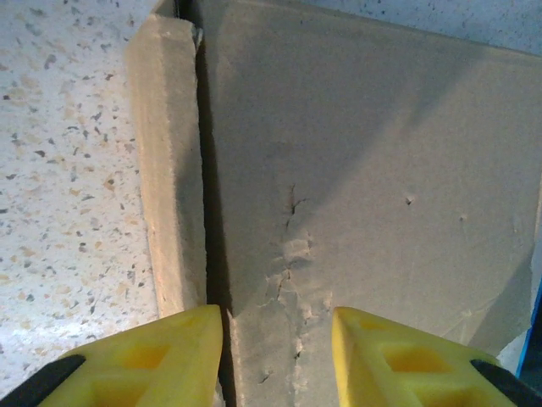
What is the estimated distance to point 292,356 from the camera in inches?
4.69

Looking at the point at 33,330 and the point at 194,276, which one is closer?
the point at 194,276

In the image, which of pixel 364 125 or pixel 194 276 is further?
pixel 364 125

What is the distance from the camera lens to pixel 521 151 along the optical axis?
0.689ft

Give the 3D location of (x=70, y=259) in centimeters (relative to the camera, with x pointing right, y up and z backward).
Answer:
(-7.2, -2.0, -11.8)

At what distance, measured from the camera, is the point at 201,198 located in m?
0.091

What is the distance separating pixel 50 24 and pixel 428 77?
14.4cm

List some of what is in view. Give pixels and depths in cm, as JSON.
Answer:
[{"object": "creased panel", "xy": [364, 170], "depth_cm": 13.0}]

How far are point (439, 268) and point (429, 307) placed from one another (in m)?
0.022

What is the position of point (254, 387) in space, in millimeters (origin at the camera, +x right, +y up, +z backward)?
(-6, -62, -110)

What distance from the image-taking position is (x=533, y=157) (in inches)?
8.81

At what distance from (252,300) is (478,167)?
0.153 meters

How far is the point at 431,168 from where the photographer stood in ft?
0.516

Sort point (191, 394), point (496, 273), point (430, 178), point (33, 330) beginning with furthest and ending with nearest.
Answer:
1. point (496, 273)
2. point (430, 178)
3. point (33, 330)
4. point (191, 394)

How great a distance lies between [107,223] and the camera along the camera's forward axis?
123 mm

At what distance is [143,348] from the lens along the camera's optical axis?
7.1cm

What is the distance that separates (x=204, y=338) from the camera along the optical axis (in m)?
0.075
